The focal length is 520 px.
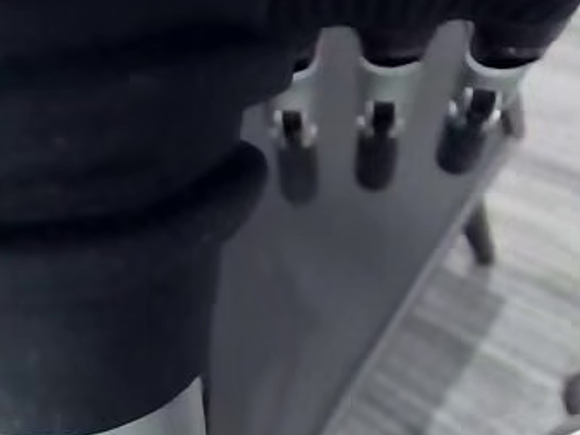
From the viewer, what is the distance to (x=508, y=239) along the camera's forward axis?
2.127 feet

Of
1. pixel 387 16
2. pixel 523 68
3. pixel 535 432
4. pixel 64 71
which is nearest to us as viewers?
pixel 64 71

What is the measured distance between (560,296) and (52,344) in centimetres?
63.6

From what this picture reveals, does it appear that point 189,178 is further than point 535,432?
No

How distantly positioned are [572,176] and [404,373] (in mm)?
329

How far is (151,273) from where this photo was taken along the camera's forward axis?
0.064 metres

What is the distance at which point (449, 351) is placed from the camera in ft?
2.082

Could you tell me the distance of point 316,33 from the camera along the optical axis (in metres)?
0.072

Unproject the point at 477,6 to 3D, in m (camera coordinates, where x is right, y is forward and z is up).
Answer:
(0.031, 0.084, 0.034)

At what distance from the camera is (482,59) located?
4.84 inches

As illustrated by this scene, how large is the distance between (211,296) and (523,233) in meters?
0.643

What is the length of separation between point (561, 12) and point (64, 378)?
0.101 meters

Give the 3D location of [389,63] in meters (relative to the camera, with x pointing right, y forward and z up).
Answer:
(0.024, 0.127, 0.038)

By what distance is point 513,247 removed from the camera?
0.641m

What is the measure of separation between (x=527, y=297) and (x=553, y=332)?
0.050 meters

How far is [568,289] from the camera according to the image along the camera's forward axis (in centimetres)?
58.9

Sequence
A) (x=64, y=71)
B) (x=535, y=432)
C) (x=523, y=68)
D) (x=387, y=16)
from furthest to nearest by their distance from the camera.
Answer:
(x=535, y=432) > (x=523, y=68) > (x=387, y=16) > (x=64, y=71)

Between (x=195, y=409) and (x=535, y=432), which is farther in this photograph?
(x=535, y=432)

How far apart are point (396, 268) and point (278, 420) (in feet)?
0.453

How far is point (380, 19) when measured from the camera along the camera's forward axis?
0.280ft

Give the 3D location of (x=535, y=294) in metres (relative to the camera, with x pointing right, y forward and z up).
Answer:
(0.298, 0.606, -0.093)

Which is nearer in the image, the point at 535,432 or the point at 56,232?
the point at 56,232

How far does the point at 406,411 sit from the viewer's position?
2.076 feet
